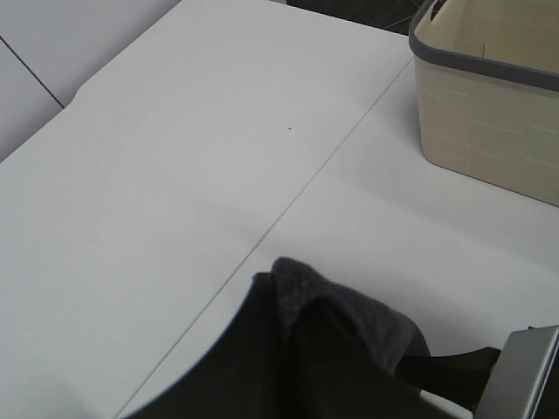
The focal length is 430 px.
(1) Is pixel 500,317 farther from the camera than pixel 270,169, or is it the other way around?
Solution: pixel 270,169
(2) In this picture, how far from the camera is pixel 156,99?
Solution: 836 millimetres
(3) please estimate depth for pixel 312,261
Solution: 568 millimetres
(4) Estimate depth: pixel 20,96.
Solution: 860 millimetres
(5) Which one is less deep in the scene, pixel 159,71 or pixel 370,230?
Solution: pixel 370,230
